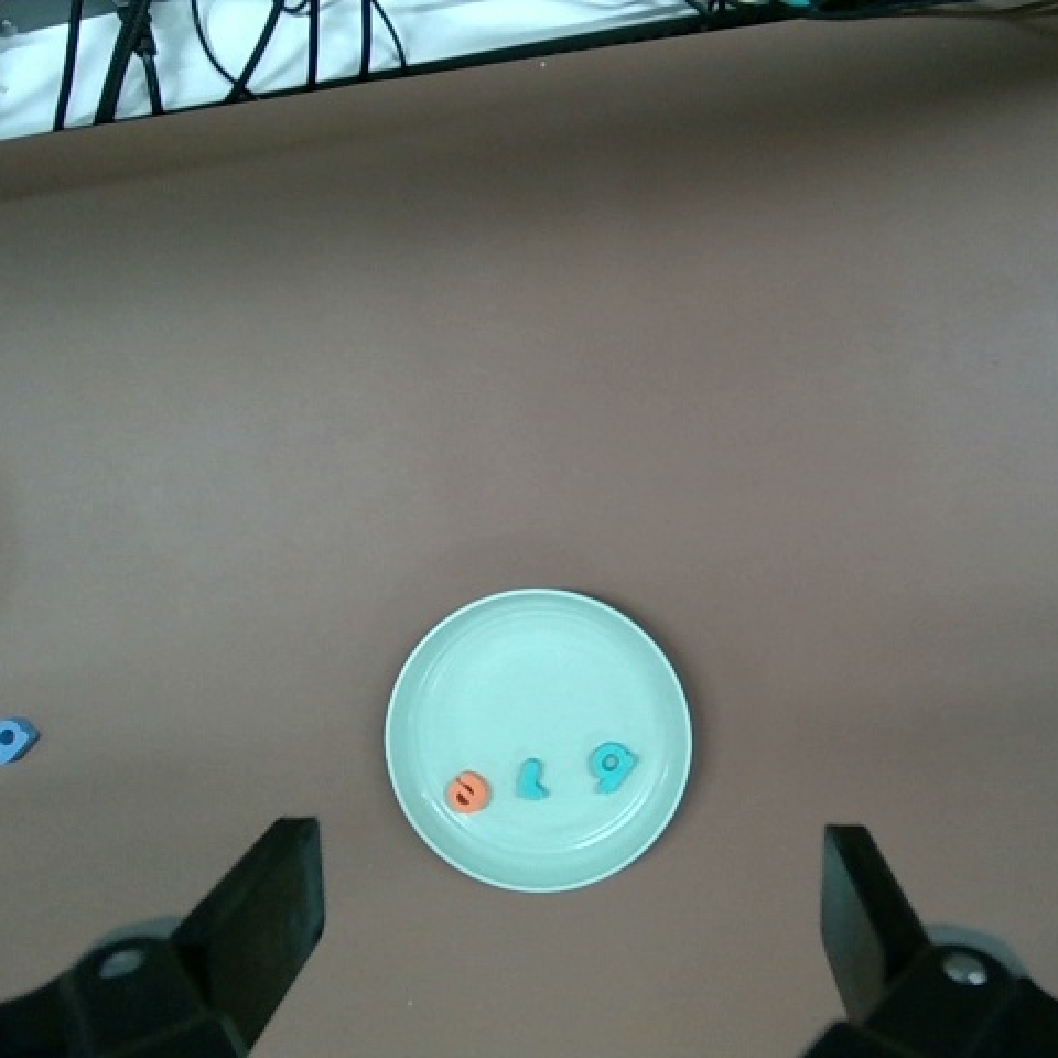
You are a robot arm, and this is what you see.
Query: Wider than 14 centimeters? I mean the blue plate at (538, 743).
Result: Yes.
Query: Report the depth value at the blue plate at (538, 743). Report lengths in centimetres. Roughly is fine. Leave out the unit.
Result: 57
